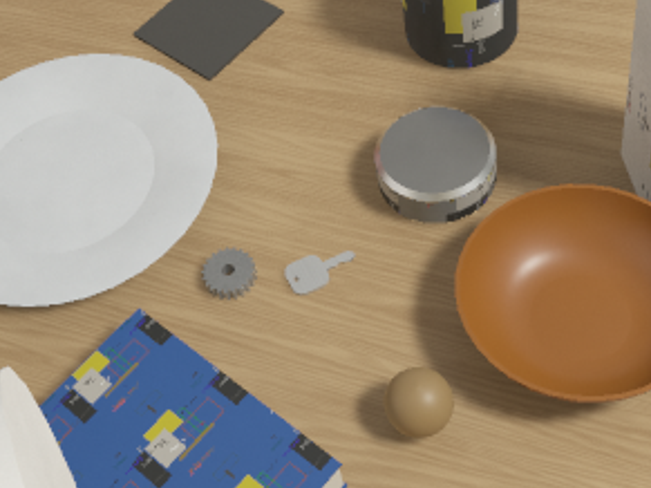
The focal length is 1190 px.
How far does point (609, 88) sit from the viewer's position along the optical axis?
892 millimetres

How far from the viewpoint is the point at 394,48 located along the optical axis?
0.942 metres

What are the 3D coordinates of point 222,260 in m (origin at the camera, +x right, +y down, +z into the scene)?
(-0.073, 0.011, 0.837)

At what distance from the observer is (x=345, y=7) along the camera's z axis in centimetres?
97.5

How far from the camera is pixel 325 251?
0.842 m

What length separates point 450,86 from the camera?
913 millimetres

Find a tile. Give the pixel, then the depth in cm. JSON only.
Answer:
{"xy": [209, 25], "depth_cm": 97.8}

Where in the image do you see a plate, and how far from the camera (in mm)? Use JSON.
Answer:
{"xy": [63, 180], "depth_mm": 904}

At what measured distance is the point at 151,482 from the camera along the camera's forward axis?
726 millimetres

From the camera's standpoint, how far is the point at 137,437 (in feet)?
2.441

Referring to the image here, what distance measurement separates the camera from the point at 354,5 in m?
0.975

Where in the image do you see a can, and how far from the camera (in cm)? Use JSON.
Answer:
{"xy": [437, 164], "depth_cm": 82.9}

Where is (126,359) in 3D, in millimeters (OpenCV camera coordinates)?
(-130, 75, 776)
